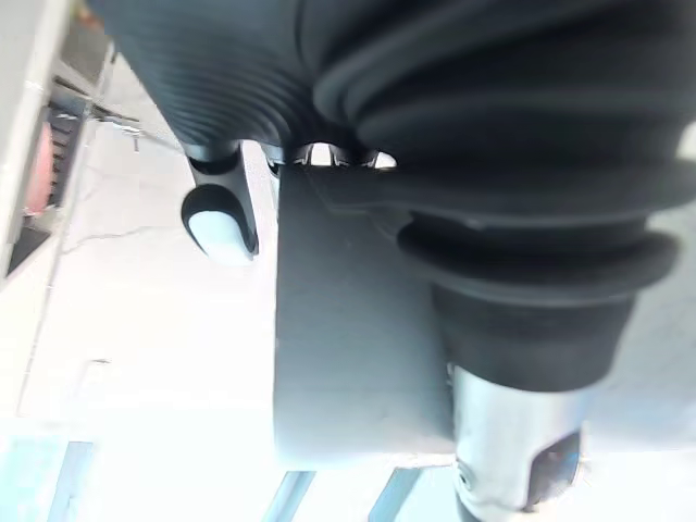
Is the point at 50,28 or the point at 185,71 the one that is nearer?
the point at 185,71

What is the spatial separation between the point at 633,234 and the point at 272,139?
80 millimetres

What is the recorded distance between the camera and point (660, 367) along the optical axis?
94 mm

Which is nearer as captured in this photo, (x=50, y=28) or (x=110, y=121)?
(x=50, y=28)

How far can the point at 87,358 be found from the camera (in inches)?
40.56

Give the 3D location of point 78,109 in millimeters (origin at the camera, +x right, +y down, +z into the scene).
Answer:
(-605, -351, 718)

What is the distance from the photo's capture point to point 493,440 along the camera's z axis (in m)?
0.06

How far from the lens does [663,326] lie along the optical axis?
108 millimetres

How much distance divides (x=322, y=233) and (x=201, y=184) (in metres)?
0.05

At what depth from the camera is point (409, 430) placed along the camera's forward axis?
0.08 m

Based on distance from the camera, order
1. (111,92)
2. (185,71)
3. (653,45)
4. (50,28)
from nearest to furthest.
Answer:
1. (653,45)
2. (185,71)
3. (50,28)
4. (111,92)

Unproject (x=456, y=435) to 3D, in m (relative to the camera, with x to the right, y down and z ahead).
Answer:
(0.022, 0.036, 0.073)

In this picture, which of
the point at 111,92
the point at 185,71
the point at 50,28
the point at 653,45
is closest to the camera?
the point at 653,45

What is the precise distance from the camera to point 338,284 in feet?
0.25

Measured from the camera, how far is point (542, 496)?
0.07 meters

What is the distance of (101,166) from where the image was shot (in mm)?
894

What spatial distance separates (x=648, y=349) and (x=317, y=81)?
0.12m

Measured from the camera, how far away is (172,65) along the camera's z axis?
65mm

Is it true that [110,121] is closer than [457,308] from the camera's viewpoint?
No

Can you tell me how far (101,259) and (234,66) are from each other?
1156 mm

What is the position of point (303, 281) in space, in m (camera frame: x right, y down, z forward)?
(-0.012, 0.003, 0.077)

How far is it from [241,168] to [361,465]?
3.60 inches

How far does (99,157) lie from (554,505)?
1146mm
